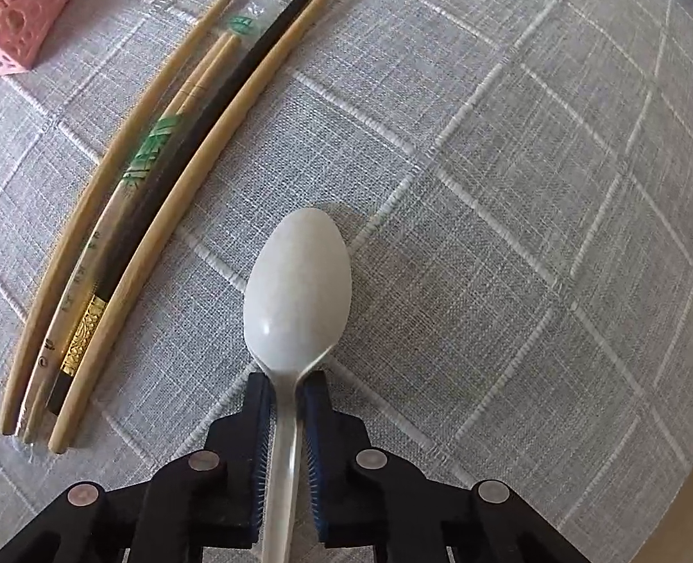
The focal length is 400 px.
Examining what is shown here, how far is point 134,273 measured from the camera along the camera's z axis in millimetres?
120

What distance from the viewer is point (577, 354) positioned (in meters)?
0.131

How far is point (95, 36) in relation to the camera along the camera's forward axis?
0.438 feet

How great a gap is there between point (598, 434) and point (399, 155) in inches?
5.33

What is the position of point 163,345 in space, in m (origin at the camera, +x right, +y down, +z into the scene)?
(-0.062, 0.022, 0.124)

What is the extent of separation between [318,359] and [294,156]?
0.069m

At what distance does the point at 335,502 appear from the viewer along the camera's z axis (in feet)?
0.228

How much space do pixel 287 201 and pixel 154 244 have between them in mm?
47

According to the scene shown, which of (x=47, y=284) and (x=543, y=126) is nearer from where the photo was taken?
(x=47, y=284)

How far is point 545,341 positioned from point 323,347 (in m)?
0.082

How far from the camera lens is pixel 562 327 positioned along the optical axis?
0.432 ft

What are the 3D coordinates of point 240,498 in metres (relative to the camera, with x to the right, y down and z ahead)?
(-0.020, 0.044, 0.069)

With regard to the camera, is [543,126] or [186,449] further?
[543,126]

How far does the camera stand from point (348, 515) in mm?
67

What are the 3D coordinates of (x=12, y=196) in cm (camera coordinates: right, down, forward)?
(-14.4, -3.9, 12.4)

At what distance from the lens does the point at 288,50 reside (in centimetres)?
13.4

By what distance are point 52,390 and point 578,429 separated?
205mm

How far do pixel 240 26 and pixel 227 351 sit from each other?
0.418 ft

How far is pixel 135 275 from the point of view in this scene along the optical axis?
0.394 feet

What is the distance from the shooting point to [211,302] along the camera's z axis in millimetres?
126
